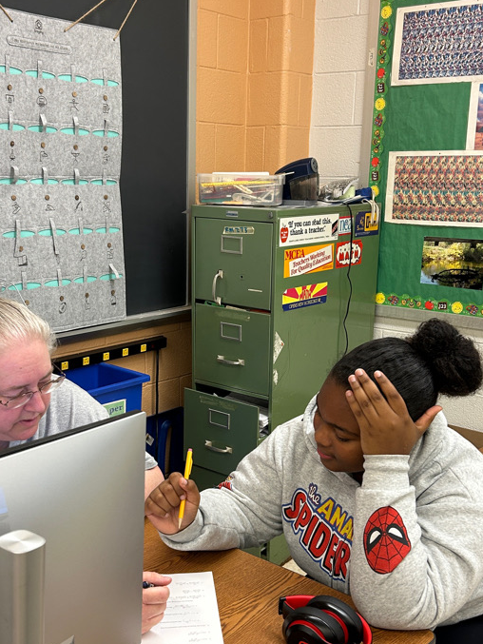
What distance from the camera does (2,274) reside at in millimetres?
2456

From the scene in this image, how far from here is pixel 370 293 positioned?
131 inches

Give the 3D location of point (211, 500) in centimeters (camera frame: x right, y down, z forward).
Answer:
(-6, 35, 145)

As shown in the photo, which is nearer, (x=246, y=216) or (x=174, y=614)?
(x=174, y=614)

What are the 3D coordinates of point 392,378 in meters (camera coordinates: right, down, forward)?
(0.26, 0.10, 1.31)

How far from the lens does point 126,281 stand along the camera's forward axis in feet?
9.59

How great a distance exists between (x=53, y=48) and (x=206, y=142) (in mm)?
888

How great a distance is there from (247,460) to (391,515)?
1.37ft

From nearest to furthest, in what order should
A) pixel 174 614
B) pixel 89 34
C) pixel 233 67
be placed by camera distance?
1. pixel 174 614
2. pixel 89 34
3. pixel 233 67

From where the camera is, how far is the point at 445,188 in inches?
124

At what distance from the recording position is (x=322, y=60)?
3.47 metres

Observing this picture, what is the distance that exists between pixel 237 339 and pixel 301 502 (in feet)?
4.81

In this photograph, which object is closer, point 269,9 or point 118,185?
point 118,185

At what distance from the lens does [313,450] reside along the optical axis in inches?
56.8

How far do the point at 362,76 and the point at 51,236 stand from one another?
1607 millimetres

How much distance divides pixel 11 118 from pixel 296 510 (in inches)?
64.5

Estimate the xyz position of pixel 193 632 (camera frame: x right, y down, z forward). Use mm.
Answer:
(-77, 496, 1153)

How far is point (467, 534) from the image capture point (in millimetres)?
1215

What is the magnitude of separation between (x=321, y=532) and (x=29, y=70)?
182 cm

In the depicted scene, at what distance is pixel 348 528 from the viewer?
52.8 inches

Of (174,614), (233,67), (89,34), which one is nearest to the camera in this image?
(174,614)

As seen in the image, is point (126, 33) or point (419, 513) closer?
point (419, 513)

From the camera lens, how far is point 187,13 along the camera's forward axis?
3052mm
